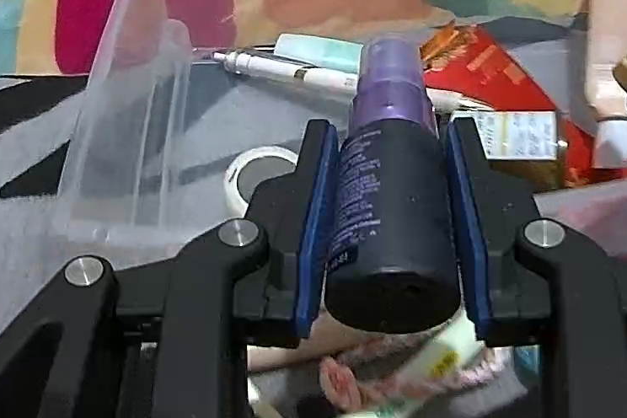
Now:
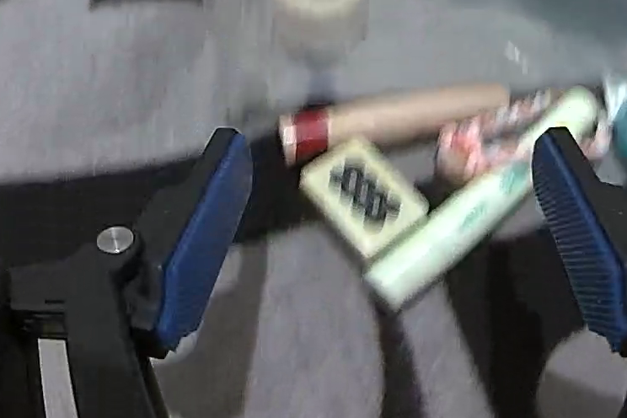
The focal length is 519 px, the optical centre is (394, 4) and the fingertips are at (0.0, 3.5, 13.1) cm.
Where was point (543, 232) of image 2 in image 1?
out of view
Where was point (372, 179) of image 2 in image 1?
[247, 411]
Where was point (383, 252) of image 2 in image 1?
out of view
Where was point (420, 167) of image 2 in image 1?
[302, 386]
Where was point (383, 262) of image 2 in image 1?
out of view
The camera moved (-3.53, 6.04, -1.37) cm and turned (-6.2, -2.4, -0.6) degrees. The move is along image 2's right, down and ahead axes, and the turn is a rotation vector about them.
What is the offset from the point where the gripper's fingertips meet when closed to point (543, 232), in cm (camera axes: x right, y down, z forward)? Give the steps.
Same point in image 1: out of view, so can't triangulate
Depth ~ 15.9 cm
Right of the camera ~ 5.1 cm
Down from the camera ~ 7.8 cm
From the fingertips = (right, down, depth) - fingertips = (5.1, 7.8, 15.9) - (0.0, 3.5, 13.1) = (5.1, 4.3, 2.8) cm
Would the fingertips close on that exact spot? no
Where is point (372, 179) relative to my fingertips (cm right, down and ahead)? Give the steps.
Same point in image 1: (247, 411)
Lens distortion: too large to triangulate
Depth ~ 15.2 cm
Right of the camera ~ -0.7 cm
Down from the camera ~ 5.3 cm
From the fingertips = (right, down, depth) - fingertips = (-0.7, 5.3, 15.2) - (0.0, 3.5, 13.1) = (-0.7, 1.8, 2.1) cm
Would the fingertips close on that exact spot? no
